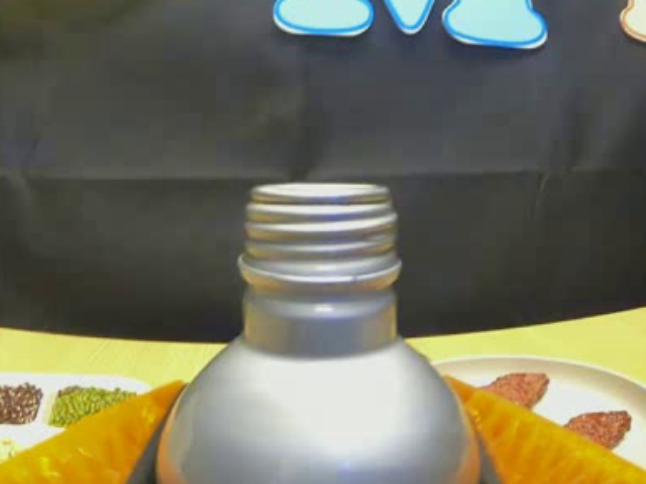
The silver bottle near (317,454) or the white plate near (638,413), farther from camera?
white plate
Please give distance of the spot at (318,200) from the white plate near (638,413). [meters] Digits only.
0.314
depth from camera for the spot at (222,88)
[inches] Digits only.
20.2
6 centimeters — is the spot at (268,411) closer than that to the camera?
no
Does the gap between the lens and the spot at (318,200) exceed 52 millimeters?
yes
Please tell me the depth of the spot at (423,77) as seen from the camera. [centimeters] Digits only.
54.1
